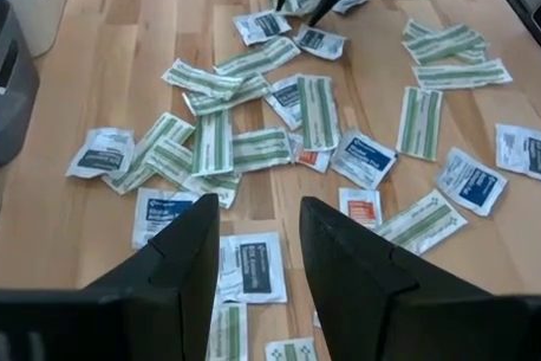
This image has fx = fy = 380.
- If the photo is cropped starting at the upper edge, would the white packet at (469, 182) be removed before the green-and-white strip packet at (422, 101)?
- No
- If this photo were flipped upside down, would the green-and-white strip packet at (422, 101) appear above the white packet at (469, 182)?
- No
